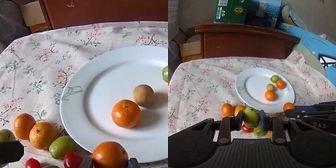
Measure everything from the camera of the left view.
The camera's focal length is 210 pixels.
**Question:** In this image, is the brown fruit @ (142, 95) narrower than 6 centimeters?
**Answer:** Yes.

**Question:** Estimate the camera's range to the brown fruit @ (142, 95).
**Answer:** Around 25.1 centimeters.

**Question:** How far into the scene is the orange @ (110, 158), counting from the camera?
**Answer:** Around 13.9 centimeters.

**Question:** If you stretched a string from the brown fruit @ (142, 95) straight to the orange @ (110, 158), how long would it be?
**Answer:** Around 12.9 centimeters.

